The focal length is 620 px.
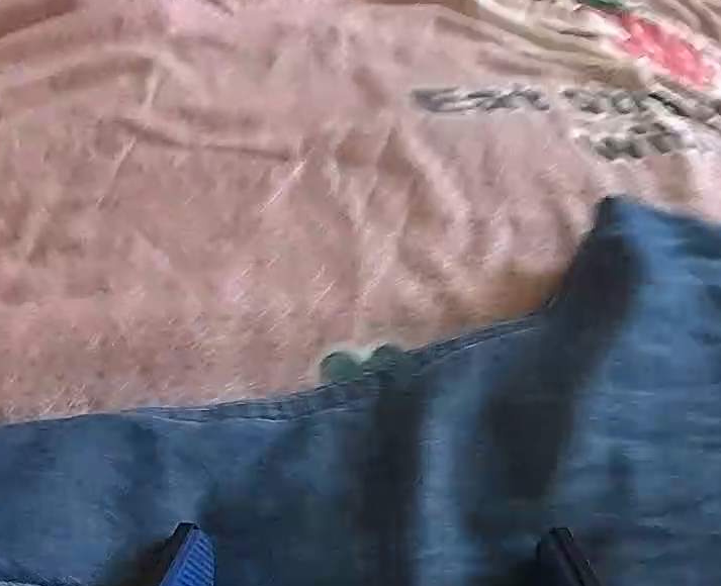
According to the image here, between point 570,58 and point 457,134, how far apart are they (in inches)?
3.89

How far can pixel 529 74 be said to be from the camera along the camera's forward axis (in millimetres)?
255

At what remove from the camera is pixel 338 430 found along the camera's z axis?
130 mm

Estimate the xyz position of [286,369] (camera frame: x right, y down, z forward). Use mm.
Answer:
(-18, 19, 153)

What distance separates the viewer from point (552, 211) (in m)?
0.20

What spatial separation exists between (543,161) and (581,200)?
0.02 metres

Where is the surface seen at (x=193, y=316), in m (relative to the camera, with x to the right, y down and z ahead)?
(-0.045, 0.006, 0.164)

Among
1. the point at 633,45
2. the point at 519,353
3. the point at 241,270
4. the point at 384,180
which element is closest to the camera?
the point at 519,353

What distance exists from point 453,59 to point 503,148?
0.231 ft

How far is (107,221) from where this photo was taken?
0.19m

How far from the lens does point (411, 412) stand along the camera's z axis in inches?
5.25

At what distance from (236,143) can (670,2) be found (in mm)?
319

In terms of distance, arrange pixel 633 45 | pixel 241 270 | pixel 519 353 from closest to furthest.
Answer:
pixel 519 353
pixel 241 270
pixel 633 45

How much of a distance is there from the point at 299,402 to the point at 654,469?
82 mm

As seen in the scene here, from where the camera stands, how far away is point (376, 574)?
107mm

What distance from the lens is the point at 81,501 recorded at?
0.10 metres

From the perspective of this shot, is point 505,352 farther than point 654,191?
No

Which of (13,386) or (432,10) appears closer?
(13,386)

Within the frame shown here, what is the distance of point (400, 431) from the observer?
130mm

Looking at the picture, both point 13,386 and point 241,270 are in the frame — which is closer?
point 13,386

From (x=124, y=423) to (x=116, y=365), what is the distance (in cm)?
3.8

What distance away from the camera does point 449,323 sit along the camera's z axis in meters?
0.16

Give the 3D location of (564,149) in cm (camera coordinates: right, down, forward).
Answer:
(7.5, -5.5, 21.8)
